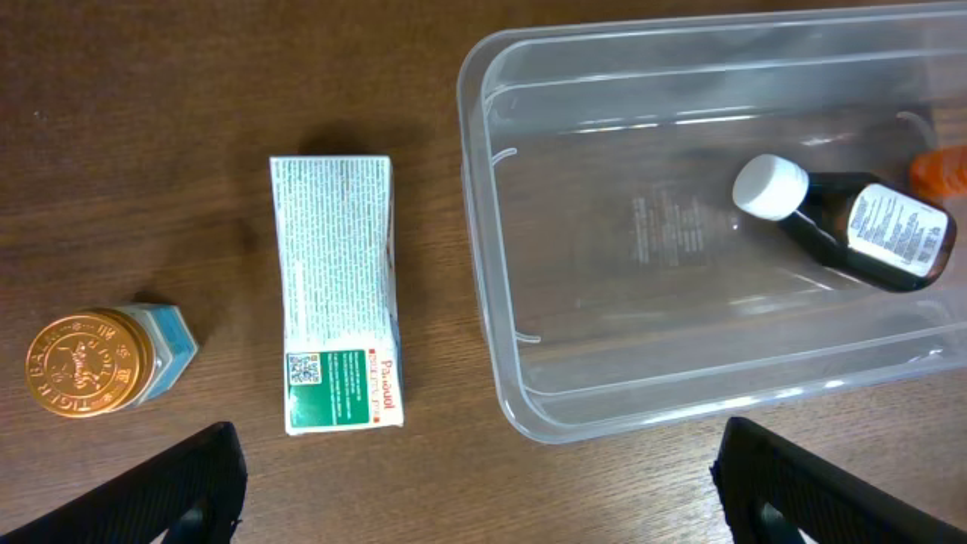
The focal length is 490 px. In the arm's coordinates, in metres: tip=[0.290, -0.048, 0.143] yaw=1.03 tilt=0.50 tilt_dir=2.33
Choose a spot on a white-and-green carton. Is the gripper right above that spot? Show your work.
White-and-green carton: pixel (330, 189)
Spot straight below the gripper: (438, 347)
Error right in the image: about -0.049 m
Error up in the image: about 0.072 m
Image right, in the arm's axes = (cos(yaw), sin(yaw)) = (cos(1.03), sin(1.03)) = (0.515, 0.857)
Image up, in the arm's axes = (-sin(yaw), cos(yaw)) = (-0.857, 0.515)
Move = error right * image right + error up * image up = -0.049 * (0.515, 0.857) + 0.072 * (-0.857, 0.515) = (-0.087, -0.005) m
Target = tip + move = (0.290, -0.048) + (-0.087, -0.005) = (0.203, -0.053) m
Length of the move = sqrt((-0.087)^2 + (-0.005)^2) = 0.087 m
Lined up (within 0.02 m)? 0.087 >= 0.02, so no
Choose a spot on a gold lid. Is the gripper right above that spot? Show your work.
Gold lid: pixel (92, 349)
Spot straight below the gripper: (438, 347)
Error right in the image: about -0.129 m
Error up in the image: about 0.007 m
Image right, in the arm's axes = (cos(yaw), sin(yaw)) = (cos(1.03), sin(1.03)) = (0.515, 0.857)
Image up, in the arm's axes = (-sin(yaw), cos(yaw)) = (-0.857, 0.515)
Move = error right * image right + error up * image up = -0.129 * (0.515, 0.857) + 0.007 * (-0.857, 0.515) = (-0.072, -0.107) m
Target = tip + move = (0.290, -0.048) + (-0.072, -0.107) = (0.218, -0.155) m
Length of the move = sqrt((-0.072)^2 + (-0.107)^2) = 0.129 m
Lined up (within 0.02 m)? 0.129 >= 0.02, so no
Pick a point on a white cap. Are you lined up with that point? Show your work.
White cap: pixel (771, 188)
Spot straight below the gripper: (438, 347)
Error right in the image: about 0.163 m
Error up in the image: about 0.082 m
Image right, in the arm's axes = (cos(yaw), sin(yaw)) = (cos(1.03), sin(1.03)) = (0.515, 0.857)
Image up, in the arm's axes = (-sin(yaw), cos(yaw)) = (-0.857, 0.515)
Move = error right * image right + error up * image up = 0.163 * (0.515, 0.857) + 0.082 * (-0.857, 0.515) = (0.014, 0.182) m
Target = tip + move = (0.290, -0.048) + (0.014, 0.182) = (0.304, 0.134) m
Length of the move = sqrt(0.014^2 + 0.182^2) = 0.183 m
Lined up (within 0.02 m)? 0.183 >= 0.02, so no
